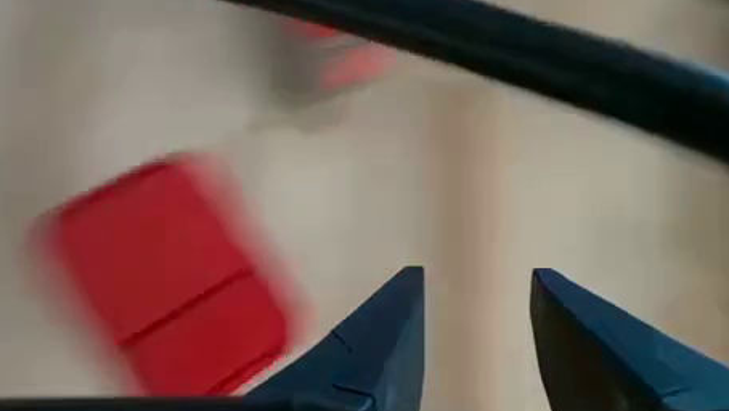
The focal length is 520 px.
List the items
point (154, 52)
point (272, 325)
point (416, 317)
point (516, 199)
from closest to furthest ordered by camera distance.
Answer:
point (416, 317) < point (272, 325) < point (154, 52) < point (516, 199)

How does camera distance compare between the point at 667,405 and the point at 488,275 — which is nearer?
the point at 667,405

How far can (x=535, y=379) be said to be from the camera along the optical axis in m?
0.250

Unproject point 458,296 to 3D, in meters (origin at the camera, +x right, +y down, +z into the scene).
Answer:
(0.046, 0.044, 0.248)

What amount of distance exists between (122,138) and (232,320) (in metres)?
0.118

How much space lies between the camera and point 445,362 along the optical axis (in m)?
0.241

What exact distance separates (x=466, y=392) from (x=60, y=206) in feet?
0.619

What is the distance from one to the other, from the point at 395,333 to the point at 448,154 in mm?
194

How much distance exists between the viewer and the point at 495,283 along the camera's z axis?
0.253 m

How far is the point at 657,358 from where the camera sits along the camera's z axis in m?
0.062

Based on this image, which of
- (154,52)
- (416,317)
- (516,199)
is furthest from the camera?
(516,199)

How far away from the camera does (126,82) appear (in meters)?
0.231

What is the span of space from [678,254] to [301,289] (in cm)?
21.5

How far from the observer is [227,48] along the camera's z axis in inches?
9.57

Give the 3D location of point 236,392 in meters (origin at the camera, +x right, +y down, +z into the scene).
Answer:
(-0.034, 0.051, 0.148)

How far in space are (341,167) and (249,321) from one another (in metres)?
0.112

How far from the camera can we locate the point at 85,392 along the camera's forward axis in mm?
209

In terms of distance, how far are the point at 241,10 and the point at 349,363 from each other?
0.219m

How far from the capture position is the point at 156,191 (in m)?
0.147

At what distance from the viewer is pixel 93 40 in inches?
9.09

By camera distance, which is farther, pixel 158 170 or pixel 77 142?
pixel 77 142

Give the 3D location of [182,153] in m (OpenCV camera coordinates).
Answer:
(-0.076, -0.022, 0.231)

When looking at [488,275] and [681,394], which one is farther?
[488,275]
